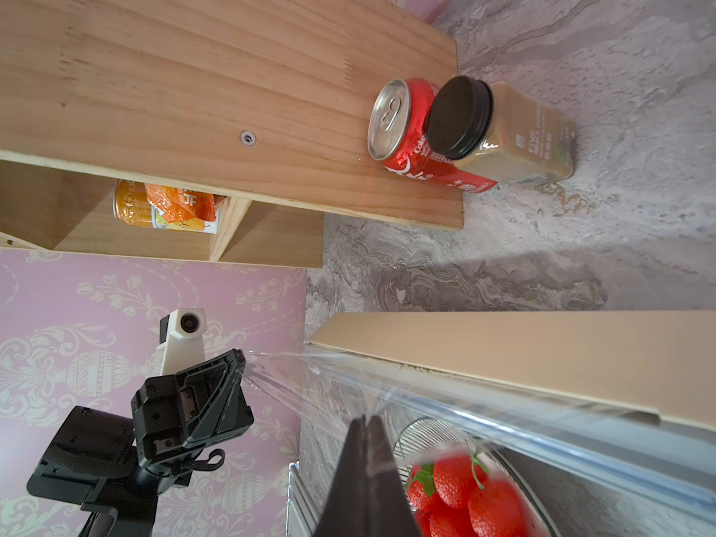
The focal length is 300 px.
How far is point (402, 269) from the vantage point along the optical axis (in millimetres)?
392

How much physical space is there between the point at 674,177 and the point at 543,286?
9.5 cm

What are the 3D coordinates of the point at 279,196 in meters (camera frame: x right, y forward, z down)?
(-0.056, 0.218, -0.049)

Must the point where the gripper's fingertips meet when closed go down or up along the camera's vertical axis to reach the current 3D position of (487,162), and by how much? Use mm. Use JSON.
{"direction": "up", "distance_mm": 112}

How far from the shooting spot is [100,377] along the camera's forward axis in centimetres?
58.7

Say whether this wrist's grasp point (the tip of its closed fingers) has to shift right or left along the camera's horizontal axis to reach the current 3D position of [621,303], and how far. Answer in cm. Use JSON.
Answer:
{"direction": "right", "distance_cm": 16.4}

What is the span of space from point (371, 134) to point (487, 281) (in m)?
0.160

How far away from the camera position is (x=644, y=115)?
18.0 centimetres

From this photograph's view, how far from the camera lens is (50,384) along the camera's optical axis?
1.813 feet

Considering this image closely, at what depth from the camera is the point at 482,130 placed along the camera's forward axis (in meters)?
0.170

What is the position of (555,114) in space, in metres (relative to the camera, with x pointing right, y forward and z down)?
(0.133, 0.199, -0.097)

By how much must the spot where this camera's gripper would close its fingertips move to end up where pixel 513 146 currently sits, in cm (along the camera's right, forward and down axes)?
(9.1, 8.1, -11.7)

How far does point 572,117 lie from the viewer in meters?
0.217

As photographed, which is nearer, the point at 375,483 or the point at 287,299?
the point at 375,483

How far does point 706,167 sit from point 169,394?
433mm

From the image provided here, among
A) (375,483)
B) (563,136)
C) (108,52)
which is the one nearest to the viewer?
(375,483)

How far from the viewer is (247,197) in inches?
8.45

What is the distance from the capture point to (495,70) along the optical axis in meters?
0.280

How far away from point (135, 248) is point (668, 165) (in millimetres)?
624

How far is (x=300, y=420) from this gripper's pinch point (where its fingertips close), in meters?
0.751

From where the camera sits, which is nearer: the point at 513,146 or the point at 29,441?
the point at 513,146

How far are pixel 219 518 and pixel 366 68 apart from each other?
2.811ft

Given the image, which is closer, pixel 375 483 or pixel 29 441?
pixel 375 483

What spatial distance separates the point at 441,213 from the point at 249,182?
6.99 inches

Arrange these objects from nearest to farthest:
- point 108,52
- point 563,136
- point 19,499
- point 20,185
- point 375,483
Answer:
point 375,483 < point 108,52 < point 563,136 < point 20,185 < point 19,499

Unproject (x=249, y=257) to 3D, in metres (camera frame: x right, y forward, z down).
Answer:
(-0.204, 0.573, -0.021)

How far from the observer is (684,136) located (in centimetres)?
16.5
